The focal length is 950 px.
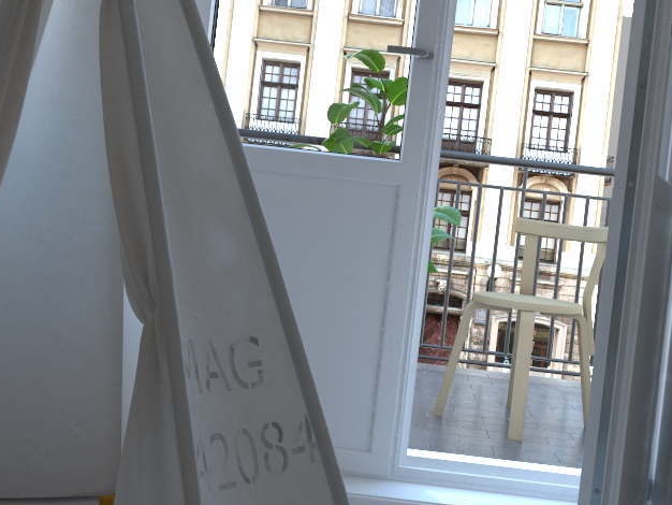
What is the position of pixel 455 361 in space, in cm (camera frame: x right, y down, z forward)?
(41, 37, 326)

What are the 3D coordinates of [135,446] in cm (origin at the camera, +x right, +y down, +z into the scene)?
(-27, 26, 132)

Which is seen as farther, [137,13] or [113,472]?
[113,472]

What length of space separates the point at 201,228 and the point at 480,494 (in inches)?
44.9

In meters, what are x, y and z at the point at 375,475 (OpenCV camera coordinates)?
(0.10, 0.54, 2.33)

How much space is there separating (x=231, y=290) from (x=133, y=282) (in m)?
0.20

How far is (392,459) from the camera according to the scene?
2.32 metres

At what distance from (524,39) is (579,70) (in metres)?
1.62

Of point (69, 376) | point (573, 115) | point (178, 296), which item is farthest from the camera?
point (573, 115)

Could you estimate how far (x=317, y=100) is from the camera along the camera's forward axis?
7.59ft

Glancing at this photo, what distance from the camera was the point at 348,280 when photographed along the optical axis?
2.31 metres

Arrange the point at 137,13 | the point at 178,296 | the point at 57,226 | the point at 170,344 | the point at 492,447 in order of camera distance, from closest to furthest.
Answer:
the point at 170,344 → the point at 178,296 → the point at 137,13 → the point at 57,226 → the point at 492,447

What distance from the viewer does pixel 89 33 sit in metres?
1.69

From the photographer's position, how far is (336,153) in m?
2.31

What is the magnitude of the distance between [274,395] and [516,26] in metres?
23.8

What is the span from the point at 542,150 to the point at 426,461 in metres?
22.6

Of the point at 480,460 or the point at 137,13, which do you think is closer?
the point at 137,13

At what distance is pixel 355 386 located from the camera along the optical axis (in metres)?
2.32

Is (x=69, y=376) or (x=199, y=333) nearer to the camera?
(x=199, y=333)

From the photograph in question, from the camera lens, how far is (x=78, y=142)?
5.80 feet

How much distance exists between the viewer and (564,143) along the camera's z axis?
24.3m

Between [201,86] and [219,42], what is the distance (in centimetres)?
85

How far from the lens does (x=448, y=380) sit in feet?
10.7
